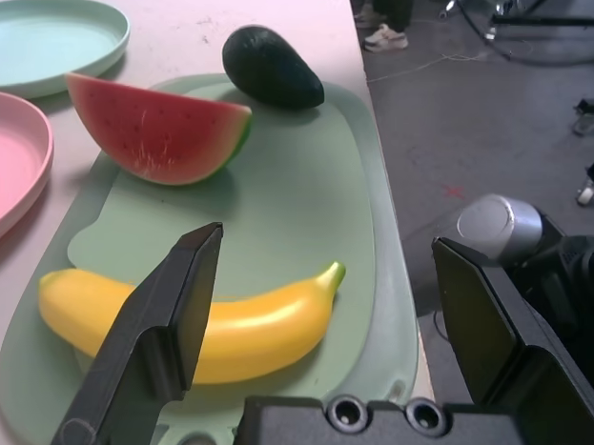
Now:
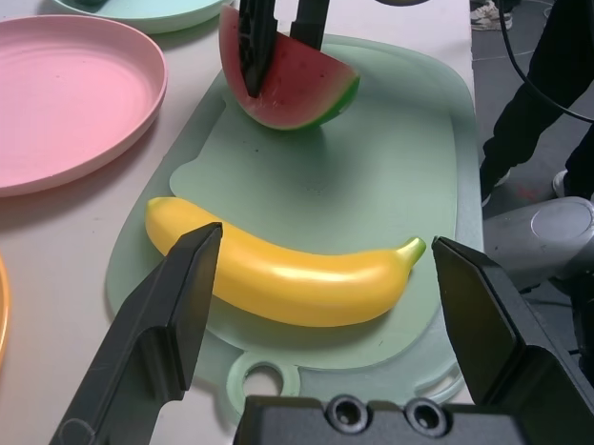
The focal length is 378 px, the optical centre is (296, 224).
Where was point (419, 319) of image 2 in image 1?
[351, 346]
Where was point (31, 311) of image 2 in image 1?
out of view
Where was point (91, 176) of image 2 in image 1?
out of view
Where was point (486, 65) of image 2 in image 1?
[393, 81]
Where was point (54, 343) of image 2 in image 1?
out of view
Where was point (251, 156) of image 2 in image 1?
[157, 208]
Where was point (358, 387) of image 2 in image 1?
hidden
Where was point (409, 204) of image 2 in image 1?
[325, 228]
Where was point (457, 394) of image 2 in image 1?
hidden
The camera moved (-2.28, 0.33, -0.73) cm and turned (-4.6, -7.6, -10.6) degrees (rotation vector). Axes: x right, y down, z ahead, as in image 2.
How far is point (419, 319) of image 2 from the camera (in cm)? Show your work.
Match in image 1: (351, 346)
Lens distortion: small
Without the rotation = (351, 346) rotated by (4.6, 7.6, 10.6) degrees = (380, 329)
Parallax in x = 380 - 419 = -39 px
Pixels from centre = 380 - 296 = 84 px
Depth = (focal length · move right - pixels from centre · move ahead) / parallax = (378 · (-2.28) - 84 · (-0.73)) / (-39) = (-861.84 - (-61.32)) / (-39) = -800.52 / (-39) = 20.5 cm
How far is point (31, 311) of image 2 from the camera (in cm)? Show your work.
Match in image 1: out of view, so can't triangulate
Estimated depth ≈ 20.6 cm
